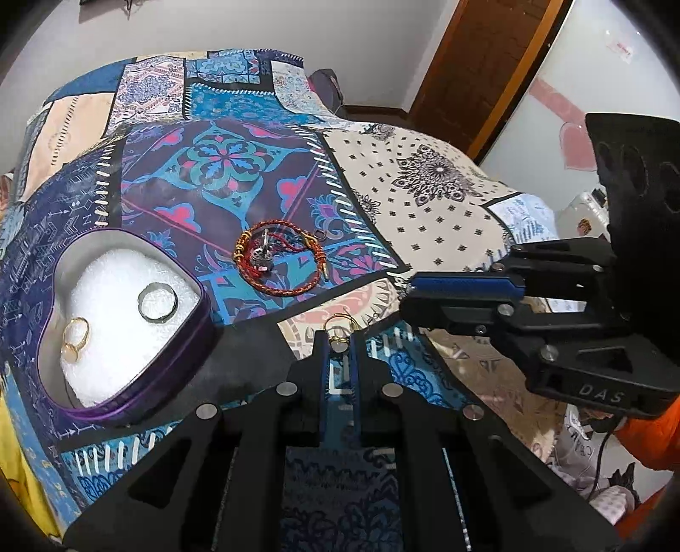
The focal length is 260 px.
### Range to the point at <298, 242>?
19 cm.

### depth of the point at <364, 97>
164 cm.

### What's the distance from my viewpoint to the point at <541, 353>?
7 cm.

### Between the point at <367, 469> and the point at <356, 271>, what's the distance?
13 cm.

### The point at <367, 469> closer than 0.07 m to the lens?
No.

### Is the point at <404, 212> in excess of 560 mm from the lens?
No.

